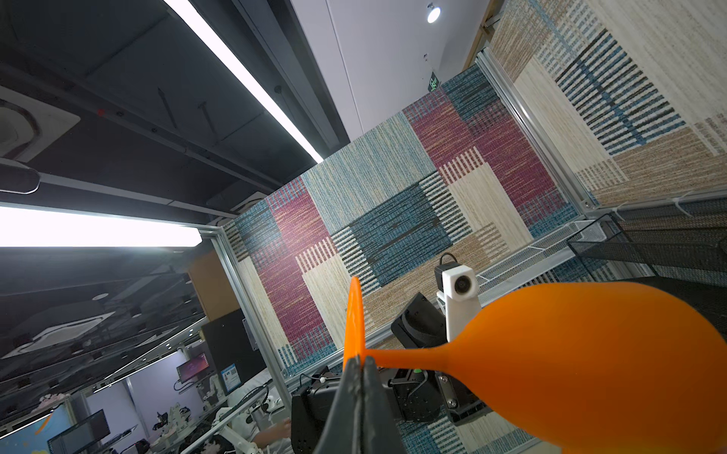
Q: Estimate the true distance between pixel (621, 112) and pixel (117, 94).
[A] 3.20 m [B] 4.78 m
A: [A] 3.20 m
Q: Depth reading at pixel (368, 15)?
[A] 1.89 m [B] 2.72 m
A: [A] 1.89 m
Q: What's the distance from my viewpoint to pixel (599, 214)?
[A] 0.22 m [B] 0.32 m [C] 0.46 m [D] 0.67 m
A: [D] 0.67 m
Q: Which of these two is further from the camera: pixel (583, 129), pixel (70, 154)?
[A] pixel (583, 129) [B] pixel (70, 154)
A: [B] pixel (70, 154)
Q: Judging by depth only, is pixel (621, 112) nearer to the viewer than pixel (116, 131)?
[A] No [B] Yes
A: [B] Yes
